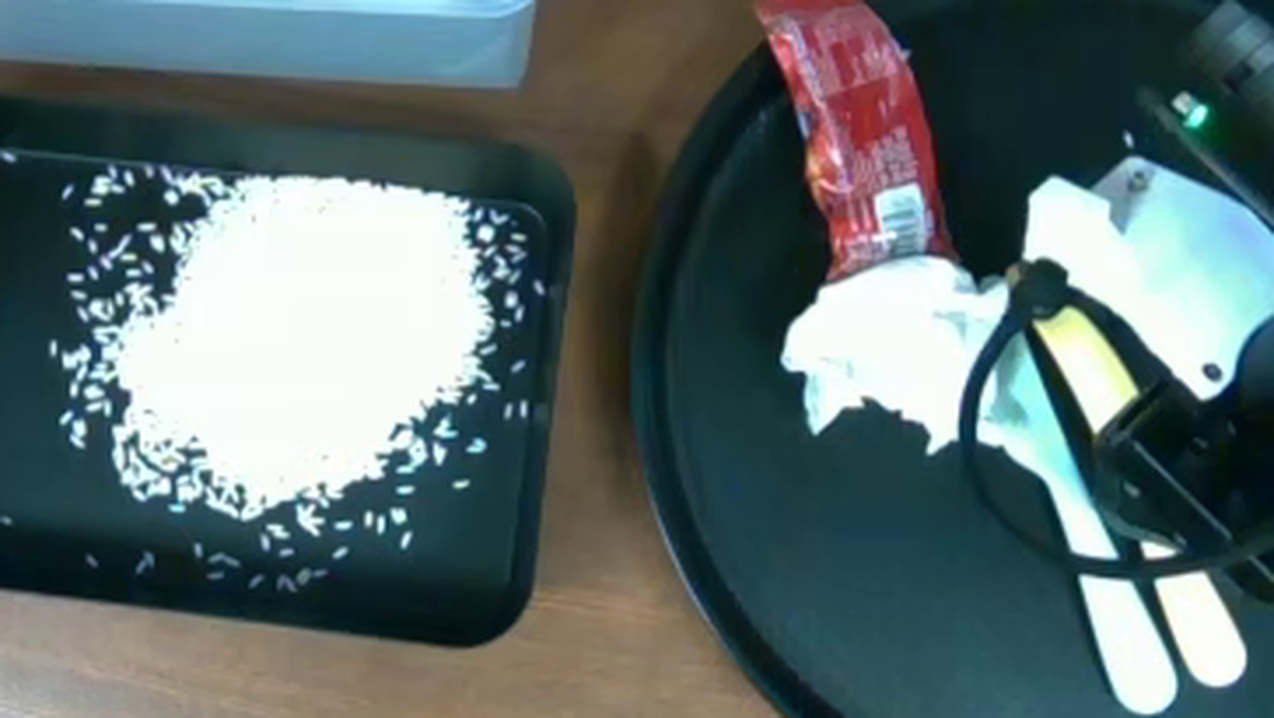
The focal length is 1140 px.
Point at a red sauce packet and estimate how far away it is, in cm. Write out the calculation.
Location: (873, 166)
Edges: (810, 140), (922, 109)
Span in pixels = √((922 − 810)² + (140 − 109)²) = 116 px
Physical span ≈ 4.4 cm
Distance from the camera = focal length × physical span ÷ span in pixels = 1140 × 4.4 ÷ 116 = 43.2 cm
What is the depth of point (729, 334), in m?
0.452
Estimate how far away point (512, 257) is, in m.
0.460
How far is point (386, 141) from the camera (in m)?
0.447
